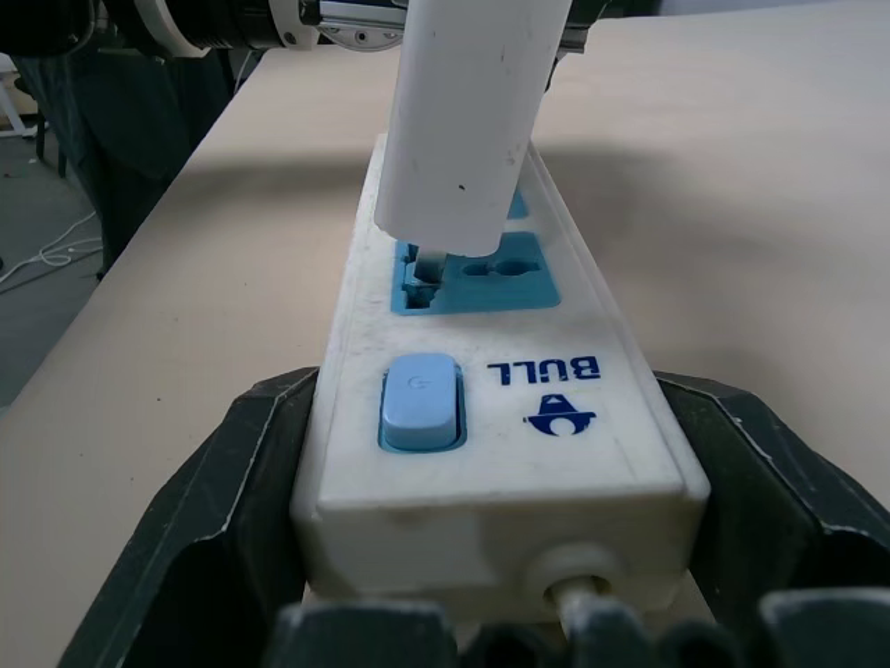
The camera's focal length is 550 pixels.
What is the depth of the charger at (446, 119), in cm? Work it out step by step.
True span: about 2.0 cm
Edges: (390, 110), (530, 133)
Apparent span = sqrt((530 - 390)^2 + (133 - 110)^2) = 142 px
Distance from the camera = focal length * true span / apparent span = 550 * 2.0 / 142 = 7.7 cm
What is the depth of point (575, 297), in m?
0.10
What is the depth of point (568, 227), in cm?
12.5
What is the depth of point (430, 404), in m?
0.07
